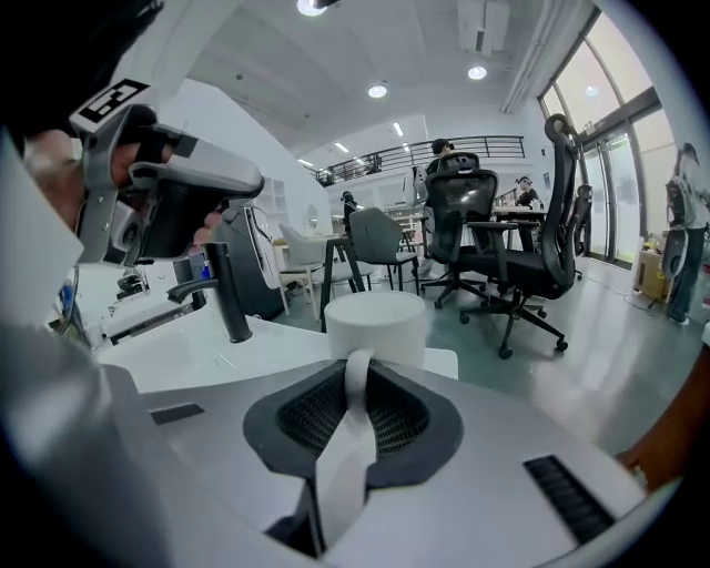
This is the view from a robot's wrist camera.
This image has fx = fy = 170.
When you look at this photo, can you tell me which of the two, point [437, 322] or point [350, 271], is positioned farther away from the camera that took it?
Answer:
Point [437, 322]
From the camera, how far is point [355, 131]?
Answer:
5.082 m
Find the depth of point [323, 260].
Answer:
0.848 m
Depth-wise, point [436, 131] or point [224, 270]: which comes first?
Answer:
Point [224, 270]
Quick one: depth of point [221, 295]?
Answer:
0.240 m
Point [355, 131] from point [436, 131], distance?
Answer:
2.914 m
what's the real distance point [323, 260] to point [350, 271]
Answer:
0.159 m
